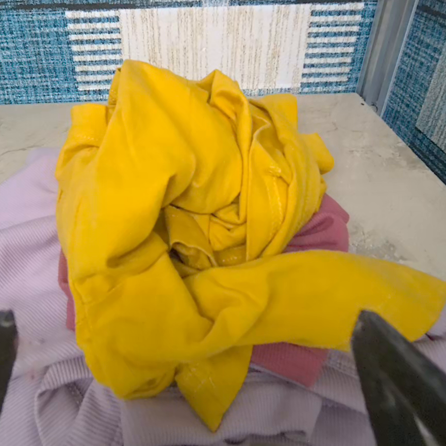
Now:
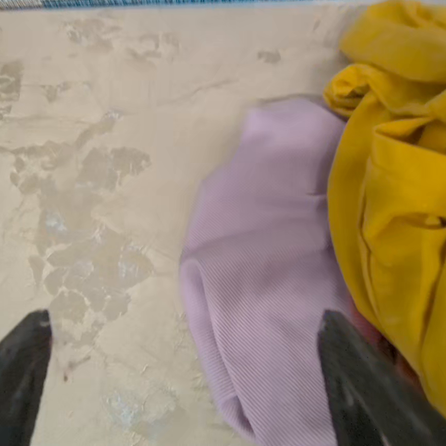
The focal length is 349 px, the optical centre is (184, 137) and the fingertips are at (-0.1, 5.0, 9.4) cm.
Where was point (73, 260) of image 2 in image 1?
out of view
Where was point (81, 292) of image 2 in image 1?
out of view
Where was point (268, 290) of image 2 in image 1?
[4, 273]
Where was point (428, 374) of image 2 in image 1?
[64, 241]
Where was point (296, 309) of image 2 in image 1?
[28, 288]
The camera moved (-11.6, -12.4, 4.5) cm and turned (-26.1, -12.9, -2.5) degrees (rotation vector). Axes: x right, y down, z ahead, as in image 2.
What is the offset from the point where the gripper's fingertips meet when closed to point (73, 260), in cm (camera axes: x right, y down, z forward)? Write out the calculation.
Match in image 1: out of view, so can't triangulate
Depth ≈ 26.5 cm
Right of the camera ≈ -8.4 cm
Down from the camera ≈ 8.7 cm
Offset = (right, down, depth) - fingertips = (-8.4, 8.7, 26.5) - (-0.1, 5.0, 9.4) = (-8.3, 3.7, 17.1) cm
Would the fingertips close on that exact spot? no
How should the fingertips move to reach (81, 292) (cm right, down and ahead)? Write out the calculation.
Match in image 1: out of view, so can't triangulate
Depth ≈ 25.3 cm
Right of the camera ≈ -7.4 cm
Down from the camera ≈ 10.5 cm
Offset = (right, down, depth) - fingertips = (-7.4, 10.5, 25.3) - (-0.1, 5.0, 9.4) = (-7.3, 5.5, 15.9) cm
Would the fingertips close on that exact spot? no
